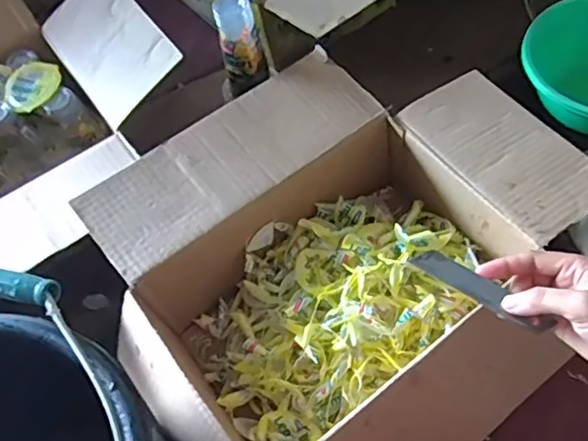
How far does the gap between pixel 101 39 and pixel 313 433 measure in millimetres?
545

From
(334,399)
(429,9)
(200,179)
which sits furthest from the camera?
(429,9)

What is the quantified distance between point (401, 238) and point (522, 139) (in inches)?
6.68

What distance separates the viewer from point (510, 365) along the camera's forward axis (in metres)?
0.513

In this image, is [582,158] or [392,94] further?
[392,94]

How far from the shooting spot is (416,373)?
48.7 cm

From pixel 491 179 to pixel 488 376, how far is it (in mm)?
202

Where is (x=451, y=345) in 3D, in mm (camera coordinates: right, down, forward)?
(144, 113, 496)

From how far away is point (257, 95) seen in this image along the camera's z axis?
0.675m

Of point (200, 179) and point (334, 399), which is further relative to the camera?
point (200, 179)

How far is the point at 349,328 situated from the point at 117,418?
0.807 feet

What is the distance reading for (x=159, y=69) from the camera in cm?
70.8

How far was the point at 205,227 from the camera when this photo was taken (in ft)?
1.982

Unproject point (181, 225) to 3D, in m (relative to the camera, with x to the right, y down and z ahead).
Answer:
(-0.111, 0.007, 0.604)

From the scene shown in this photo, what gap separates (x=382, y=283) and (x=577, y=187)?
0.223 m

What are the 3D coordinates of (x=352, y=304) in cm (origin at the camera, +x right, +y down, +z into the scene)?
(6.1, 8.7, 57.1)

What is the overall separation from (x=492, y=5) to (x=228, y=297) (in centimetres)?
62.8

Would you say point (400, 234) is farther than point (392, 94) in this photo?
No

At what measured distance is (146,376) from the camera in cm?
59.3

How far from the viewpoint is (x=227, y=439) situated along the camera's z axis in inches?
18.79

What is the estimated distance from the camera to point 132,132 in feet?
3.073

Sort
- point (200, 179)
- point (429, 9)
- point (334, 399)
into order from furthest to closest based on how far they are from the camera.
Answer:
point (429, 9) > point (200, 179) > point (334, 399)

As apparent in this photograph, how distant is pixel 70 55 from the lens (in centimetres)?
79.5
